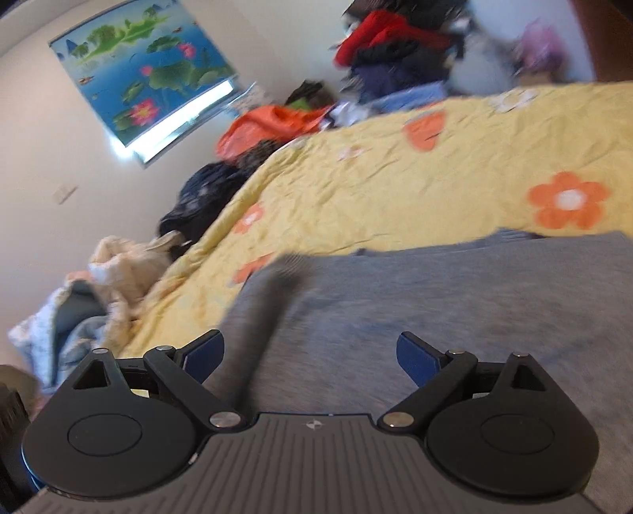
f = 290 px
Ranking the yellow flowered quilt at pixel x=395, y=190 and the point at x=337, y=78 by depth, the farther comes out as the point at x=337, y=78.
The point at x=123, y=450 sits 1.6 inches from the camera.
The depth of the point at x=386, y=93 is 52.3 inches.
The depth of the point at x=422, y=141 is 17.9 inches.
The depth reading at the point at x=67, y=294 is 22.8 inches.
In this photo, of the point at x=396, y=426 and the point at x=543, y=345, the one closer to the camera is the point at x=396, y=426.
